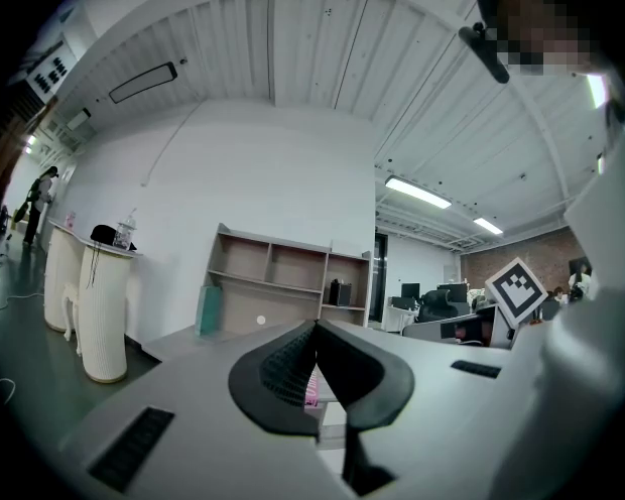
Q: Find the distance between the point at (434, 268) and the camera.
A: Estimated at 4.16 meters.
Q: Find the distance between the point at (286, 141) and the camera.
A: Estimated at 1.12 meters.
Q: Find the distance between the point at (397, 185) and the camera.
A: Estimated at 1.81 meters.
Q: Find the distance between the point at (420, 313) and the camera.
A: Estimated at 1.41 meters.
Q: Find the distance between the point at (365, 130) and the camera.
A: Estimated at 1.30 meters.
